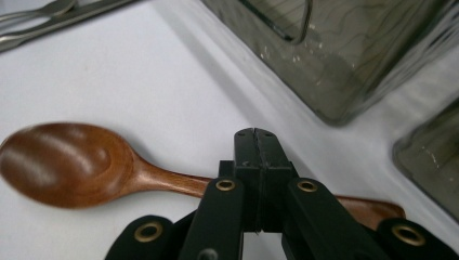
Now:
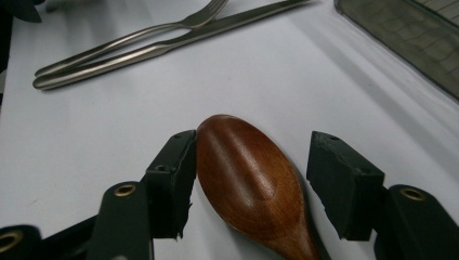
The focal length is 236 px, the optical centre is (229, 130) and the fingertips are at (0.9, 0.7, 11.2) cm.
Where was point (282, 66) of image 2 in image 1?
[138, 53]
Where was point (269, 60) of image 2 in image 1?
[126, 47]
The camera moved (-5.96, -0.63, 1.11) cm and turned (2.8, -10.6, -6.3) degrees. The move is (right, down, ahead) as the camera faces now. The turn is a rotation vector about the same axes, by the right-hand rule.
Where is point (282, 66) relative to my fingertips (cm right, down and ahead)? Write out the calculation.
Same point in image 1: (138, 53)
Lens distortion: small
Without the rotation = (138, 53) rotated by (-2.8, 10.6, 6.3) degrees = (194, 62)
Disparity in x = 194 - 282 = -88 px
Pixels from centre = 194 - 229 = -35 px
Depth = (focal length * move right - pixels from centre * move ahead) / disparity = (236 * (-5.96) - (-35) * 1.11) / (-88) = (-1406.56 - (-38.85)) / (-88) = -1367.71 / (-88) = 15.5 cm
Right of the camera = (x - centre x) * depth / focal length = (282 - 229) * 15.5 / 236 = 3.5 cm
Down from the camera = (y - centre y) * depth / focal length = (66 - 130) * 15.5 / 236 = -4.2 cm
Offset = (right, down, depth) - fingertips = (3.5, -4.2, 15.5) - (0.9, 0.7, 11.2) = (2.6, -4.9, 4.3) cm
Would the fingertips close on that exact spot? no
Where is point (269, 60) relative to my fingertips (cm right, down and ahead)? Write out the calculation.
Same point in image 1: (126, 47)
Lens distortion: small
Without the rotation = (126, 47) rotated by (-2.8, 10.6, 6.3) degrees = (184, 56)
Disparity in x = 184 - 269 = -85 px
Pixels from centre = 184 - 229 = -45 px
Depth = (focal length * move right - pixels from centre * move ahead) / disparity = (236 * (-5.96) - (-45) * 1.11) / (-85) = (-1406.56 - (-49.95)) / (-85) = -1356.61 / (-85) = 16.0 cm
Right of the camera = (x - centre x) * depth / focal length = (269 - 229) * 16.0 / 236 = 2.7 cm
Down from the camera = (y - centre y) * depth / focal length = (60 - 130) * 16.0 / 236 = -4.7 cm
Offset = (right, down, depth) - fingertips = (2.7, -4.7, 16.0) - (0.9, 0.7, 11.2) = (1.8, -5.4, 4.8) cm
Would the fingertips close on that exact spot? no
